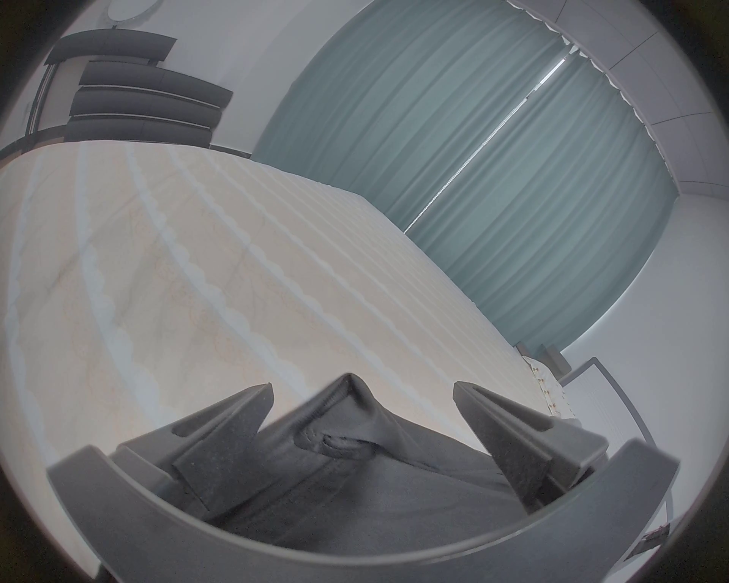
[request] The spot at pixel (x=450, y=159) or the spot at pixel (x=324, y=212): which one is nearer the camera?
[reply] spot at pixel (x=324, y=212)
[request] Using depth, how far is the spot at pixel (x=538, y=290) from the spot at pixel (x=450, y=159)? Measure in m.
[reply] 1.134
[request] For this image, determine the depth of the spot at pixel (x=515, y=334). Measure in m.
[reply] 1.336
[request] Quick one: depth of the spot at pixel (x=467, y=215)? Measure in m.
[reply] 1.178
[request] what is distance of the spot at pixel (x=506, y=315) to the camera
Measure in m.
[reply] 1.301
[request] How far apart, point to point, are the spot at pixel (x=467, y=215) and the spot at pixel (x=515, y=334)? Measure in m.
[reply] 1.029
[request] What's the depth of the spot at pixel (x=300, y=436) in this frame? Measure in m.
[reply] 0.096
